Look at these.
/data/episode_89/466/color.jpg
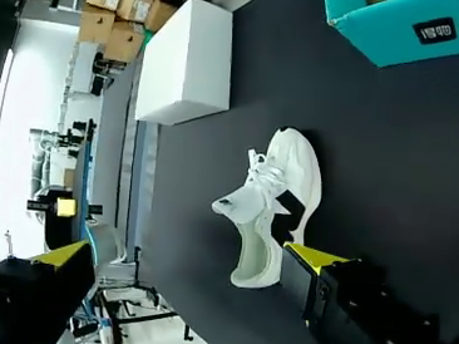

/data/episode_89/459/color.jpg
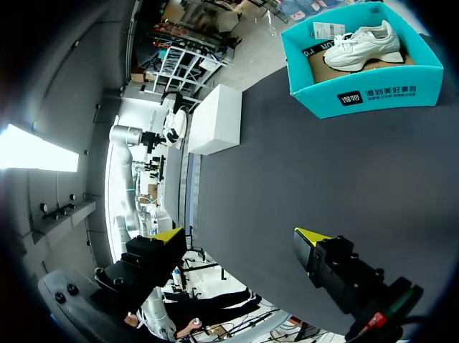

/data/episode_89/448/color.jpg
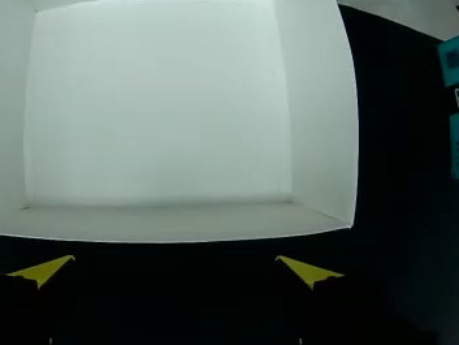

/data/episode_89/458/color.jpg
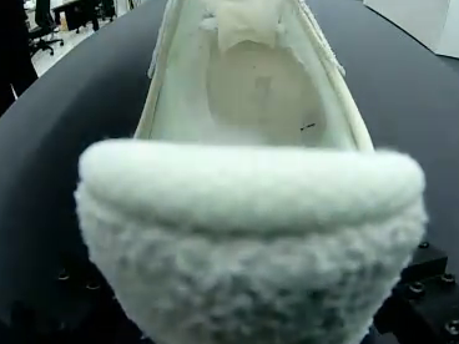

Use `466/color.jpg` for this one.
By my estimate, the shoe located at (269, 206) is 42 centimeters from the camera.
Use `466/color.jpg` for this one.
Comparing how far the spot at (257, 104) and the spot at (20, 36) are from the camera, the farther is the spot at (20, 36).
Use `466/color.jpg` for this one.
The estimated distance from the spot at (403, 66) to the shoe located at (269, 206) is 31 centimeters.
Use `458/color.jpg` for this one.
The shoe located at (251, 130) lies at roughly 17 centimeters from the camera.
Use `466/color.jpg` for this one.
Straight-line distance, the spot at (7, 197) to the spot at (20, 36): 301 centimeters.
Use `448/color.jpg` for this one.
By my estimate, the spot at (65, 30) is 30 centimeters from the camera.
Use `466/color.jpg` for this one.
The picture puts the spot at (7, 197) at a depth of 334 centimeters.
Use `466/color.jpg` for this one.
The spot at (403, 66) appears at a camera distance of 32 centimeters.
